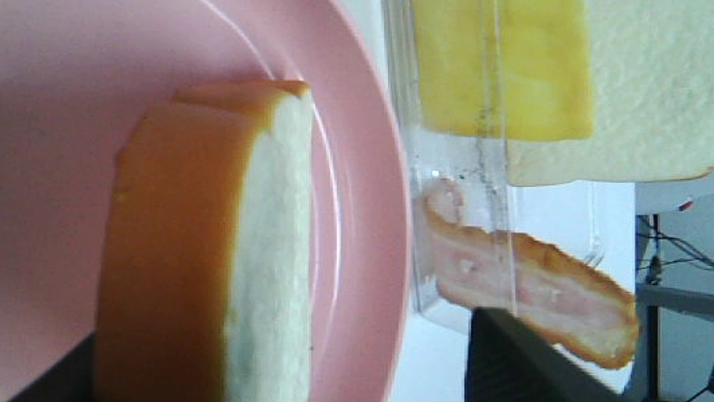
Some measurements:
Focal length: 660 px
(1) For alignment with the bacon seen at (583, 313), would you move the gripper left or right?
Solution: Right.
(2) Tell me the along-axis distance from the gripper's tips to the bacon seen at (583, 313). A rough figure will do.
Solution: Approximately 5 inches.
